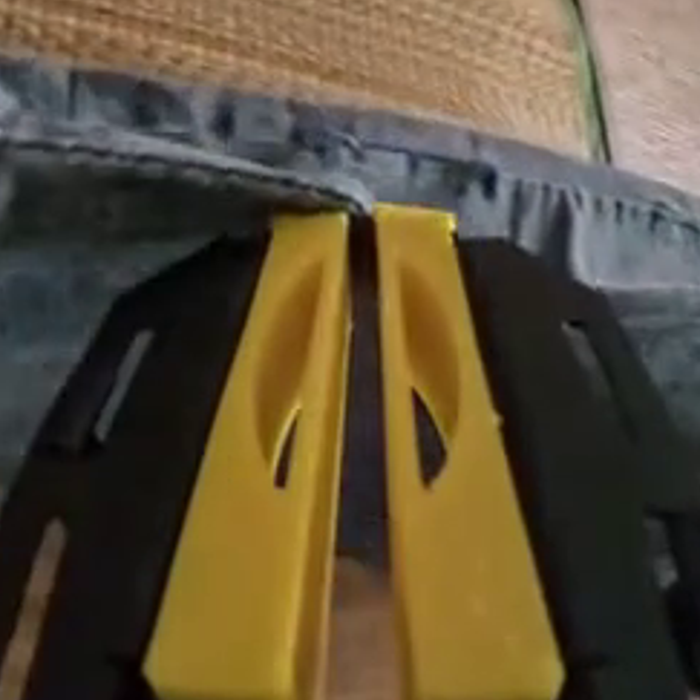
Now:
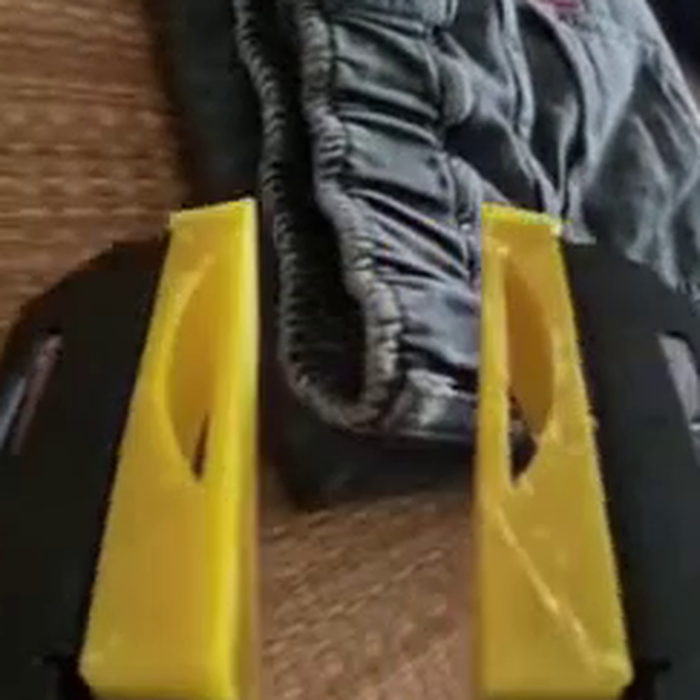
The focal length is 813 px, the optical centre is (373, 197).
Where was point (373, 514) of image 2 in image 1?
hidden
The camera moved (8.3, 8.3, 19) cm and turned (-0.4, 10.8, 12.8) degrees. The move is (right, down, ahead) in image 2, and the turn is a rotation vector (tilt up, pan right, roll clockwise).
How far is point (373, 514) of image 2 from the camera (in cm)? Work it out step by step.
Same point in image 1: hidden, so can't triangulate
Depth: about 23.4 cm
